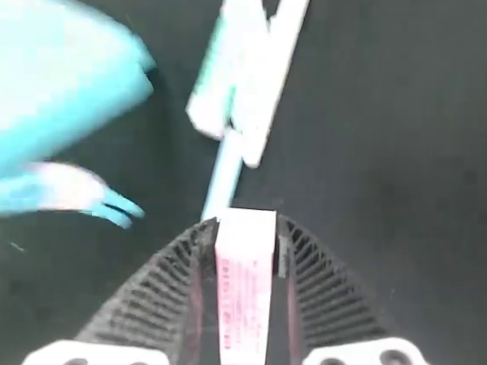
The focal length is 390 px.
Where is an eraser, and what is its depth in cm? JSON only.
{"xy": [243, 292], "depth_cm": 12.7}
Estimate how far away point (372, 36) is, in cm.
27.1
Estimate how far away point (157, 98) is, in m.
0.26
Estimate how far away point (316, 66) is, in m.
0.27
